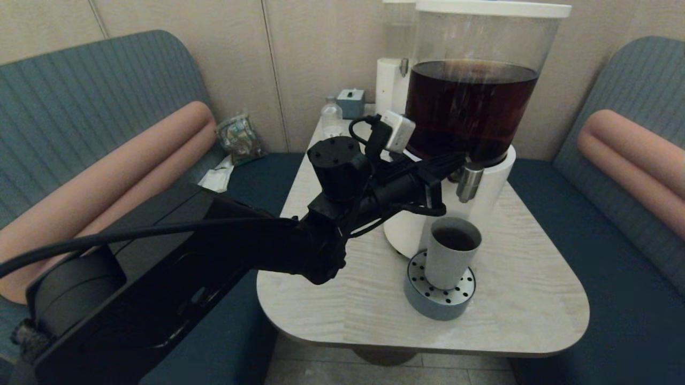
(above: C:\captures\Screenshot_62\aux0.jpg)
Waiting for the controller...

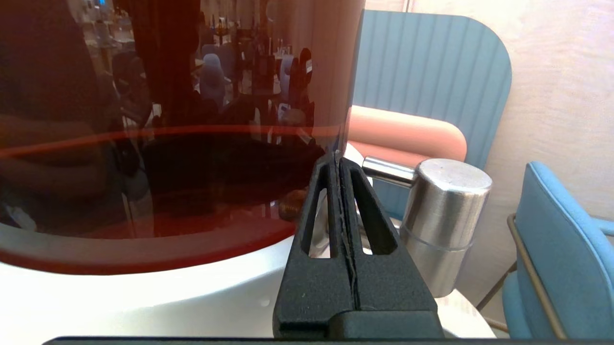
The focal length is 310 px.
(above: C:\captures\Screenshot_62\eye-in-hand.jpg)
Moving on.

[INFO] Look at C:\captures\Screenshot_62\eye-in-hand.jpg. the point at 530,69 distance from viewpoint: 34 in
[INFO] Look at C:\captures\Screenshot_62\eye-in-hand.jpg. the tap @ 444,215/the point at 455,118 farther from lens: the point at 455,118
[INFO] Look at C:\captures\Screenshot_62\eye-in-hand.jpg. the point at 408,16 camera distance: 36 in
